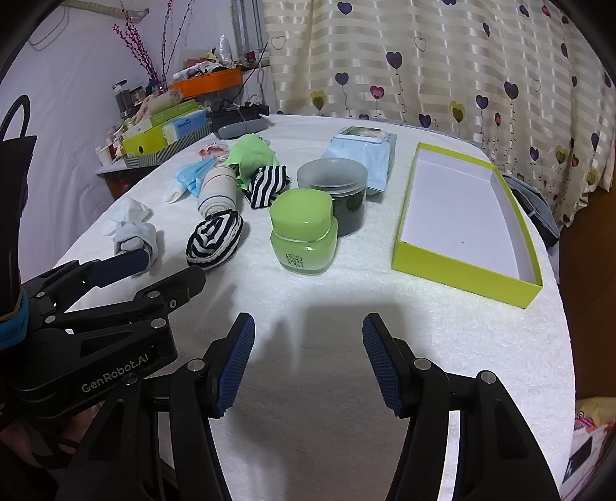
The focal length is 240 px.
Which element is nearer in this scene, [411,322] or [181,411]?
[181,411]

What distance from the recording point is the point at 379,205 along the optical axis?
0.892 ft

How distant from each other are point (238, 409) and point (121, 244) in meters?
0.215

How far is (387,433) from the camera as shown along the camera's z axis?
11.3cm

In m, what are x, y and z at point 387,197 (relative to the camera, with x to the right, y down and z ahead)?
(0.104, -0.078, 0.284)

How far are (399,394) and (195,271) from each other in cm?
13.2

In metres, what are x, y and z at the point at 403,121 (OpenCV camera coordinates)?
(0.337, -0.476, 0.676)

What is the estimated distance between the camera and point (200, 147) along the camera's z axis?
0.516 m

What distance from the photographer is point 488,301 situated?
0.167m

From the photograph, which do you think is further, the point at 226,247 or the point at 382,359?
the point at 226,247

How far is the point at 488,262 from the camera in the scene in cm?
19.4

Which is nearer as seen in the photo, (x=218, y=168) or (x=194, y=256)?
(x=194, y=256)

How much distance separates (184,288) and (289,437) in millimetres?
113

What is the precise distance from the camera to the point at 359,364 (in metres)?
0.150

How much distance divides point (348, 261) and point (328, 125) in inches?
17.70

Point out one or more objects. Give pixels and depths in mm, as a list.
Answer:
- grey-lidded jar (339,188): 200 mm
- green jar (304,234): 175 mm
- empty lime-green box (462,277): 169 mm

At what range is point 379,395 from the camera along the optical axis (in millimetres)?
132

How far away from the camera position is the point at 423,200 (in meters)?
0.272
